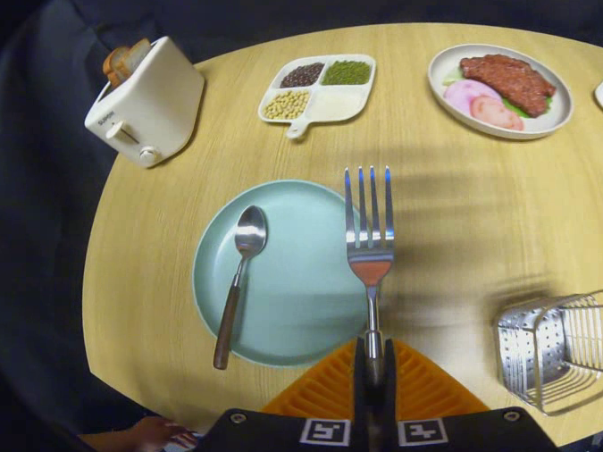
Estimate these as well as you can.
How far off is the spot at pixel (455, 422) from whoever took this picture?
5.6 centimetres

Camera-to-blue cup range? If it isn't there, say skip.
skip

